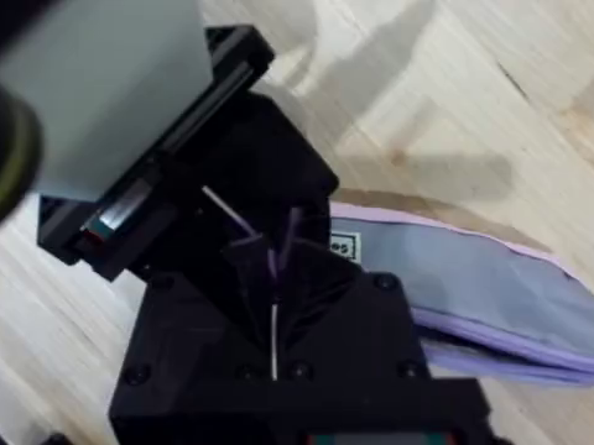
10 inches — is the spot at pixel (x=368, y=362) closer than that to the camera? Yes or no?
yes

5 inches — is the spot at pixel (x=504, y=58) closer than that to the camera? Yes or no?
no

9 inches — is the spot at pixel (x=567, y=37) closer than that to the camera? Yes or no?
no

20 inches — is the spot at pixel (x=302, y=42) closer than that to the camera? Yes or no?
yes

7 inches — is the spot at pixel (x=402, y=43) closer than that to the camera? Yes or no?
no

